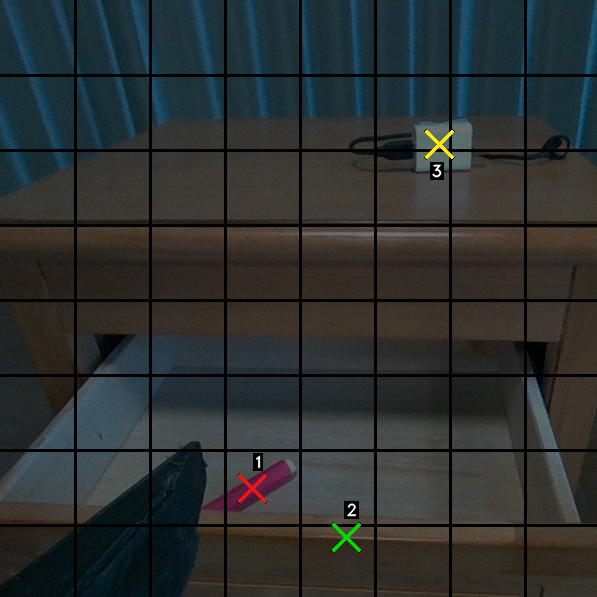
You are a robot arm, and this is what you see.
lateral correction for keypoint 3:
Right.
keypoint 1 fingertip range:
342 mm.
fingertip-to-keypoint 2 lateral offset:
Left 21 mm.
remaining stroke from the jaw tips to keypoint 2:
93 mm.
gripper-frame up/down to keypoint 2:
Down 135 mm.
